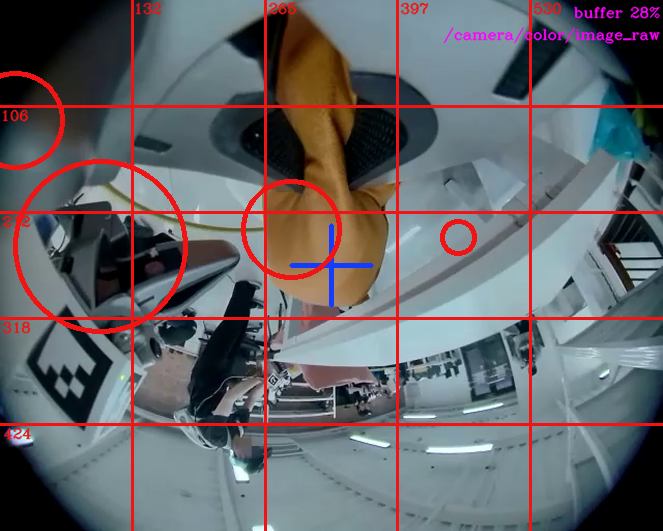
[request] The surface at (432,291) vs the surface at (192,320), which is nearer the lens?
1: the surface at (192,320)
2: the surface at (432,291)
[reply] 2
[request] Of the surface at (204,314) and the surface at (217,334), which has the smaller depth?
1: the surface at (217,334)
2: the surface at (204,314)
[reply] 1
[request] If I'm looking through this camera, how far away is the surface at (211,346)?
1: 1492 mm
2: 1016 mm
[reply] 2
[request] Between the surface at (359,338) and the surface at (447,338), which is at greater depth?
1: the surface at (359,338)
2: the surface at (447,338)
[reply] 2
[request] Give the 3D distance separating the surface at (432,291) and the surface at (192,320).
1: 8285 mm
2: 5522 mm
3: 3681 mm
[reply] 3
